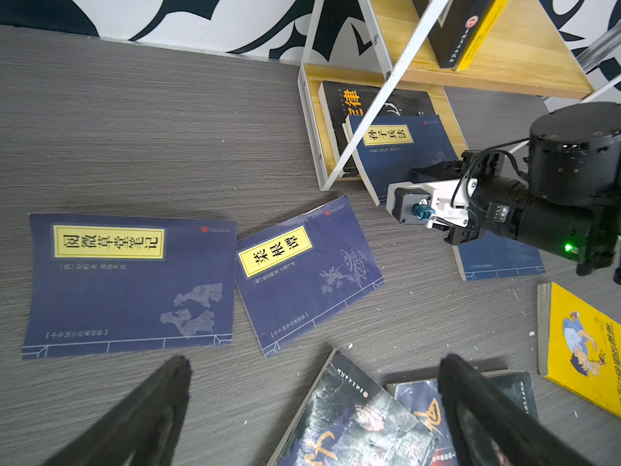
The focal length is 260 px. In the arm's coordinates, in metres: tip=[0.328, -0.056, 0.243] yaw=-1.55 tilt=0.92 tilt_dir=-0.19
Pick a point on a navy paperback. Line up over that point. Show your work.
Navy paperback: pixel (128, 282)
Where the gripper would land: (257, 358)
Error right in the picture ≈ -0.140 m
Error up in the picture ≈ 0.069 m
Picture right, in the arm's axes = (cos(yaw), sin(yaw)) = (cos(-1.55), sin(-1.55)) = (0.021, -1.000)
Picture up, in the arm's axes = (-sin(yaw), cos(yaw)) = (1.000, 0.021)
Move = error right · picture right + error up · picture up = -0.140 · (0.021, -1.000) + 0.069 · (1.000, 0.021) = (0.066, 0.141) m
Goal = tip + move = (0.328, -0.056) + (0.066, 0.141) = (0.394, 0.085) m
Length of the move = √(0.066² + 0.141²) = 0.156 m
Lined up to begin with (within 0.02 m)? 0.156 ≥ 0.02, so no
